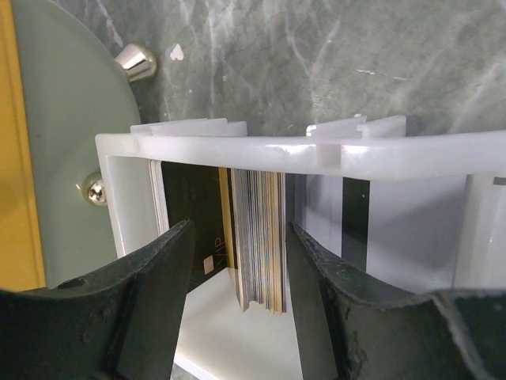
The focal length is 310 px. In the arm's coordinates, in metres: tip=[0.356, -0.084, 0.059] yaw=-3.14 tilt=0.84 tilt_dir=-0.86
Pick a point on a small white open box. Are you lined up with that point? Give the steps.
Small white open box: at (316, 151)
Going straight down, the gripper lands at: (265, 225)
Error right in the image ≈ 0.045 m
Error up in the image ≈ 0.045 m
Image right, in the arm's axes = (cos(yaw), sin(yaw)) = (cos(-3.14), sin(-3.14)) = (-1.000, -0.002)
Image up, in the arm's axes = (-sin(yaw), cos(yaw)) = (0.002, -1.000)
Move = error right × image right + error up × image up = 0.045 × (-1.000, -0.002) + 0.045 × (0.002, -1.000) = (-0.045, -0.045) m
Goal = tip + move = (0.356, -0.084) + (-0.045, -0.045) = (0.311, -0.129) m
Length of the move = √((-0.045)² + (-0.045)²) = 0.064 m
Lined up (within 0.02 m)? 0.064 ≥ 0.02, so no
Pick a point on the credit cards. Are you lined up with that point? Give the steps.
Credit cards: at (257, 238)
Going straight down, the gripper lands at: (265, 225)
Error right in the image ≈ -0.006 m
Error up in the image ≈ -0.009 m
Image right, in the arm's axes = (cos(yaw), sin(yaw)) = (cos(-3.14), sin(-3.14)) = (-1.000, -0.002)
Image up, in the arm's axes = (-sin(yaw), cos(yaw)) = (0.002, -1.000)
Move = error right × image right + error up × image up = -0.006 × (-1.000, -0.002) + (-0.009) × (0.002, -1.000) = (0.006, 0.009) m
Goal = tip + move = (0.356, -0.084) + (0.006, 0.009) = (0.362, -0.075) m
Length of the move = √(0.006² + 0.009²) = 0.011 m
Lined up (within 0.02 m)? 0.011 < 0.02, so yes
